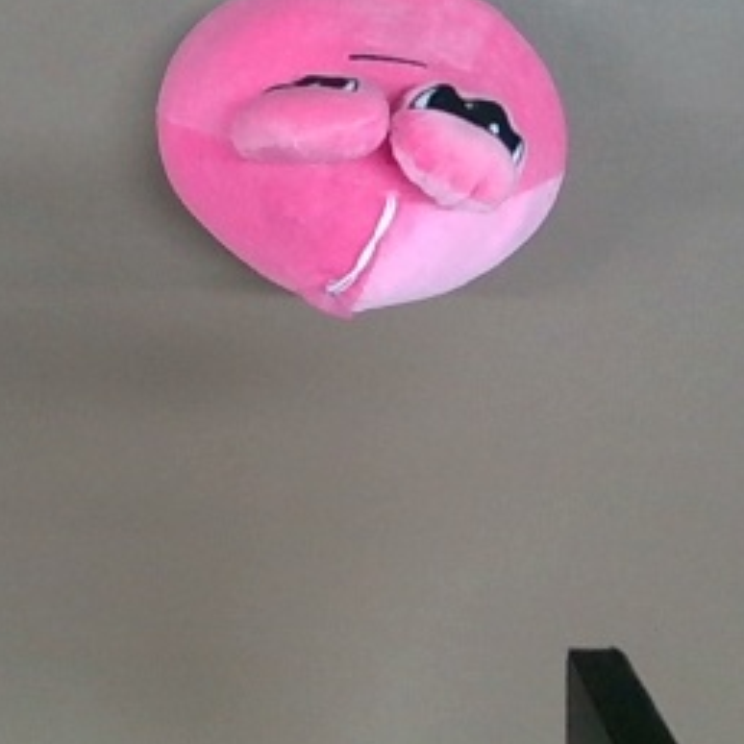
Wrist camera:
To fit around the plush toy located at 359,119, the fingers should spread 17 cm.
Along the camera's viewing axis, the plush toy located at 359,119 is 42 cm out.
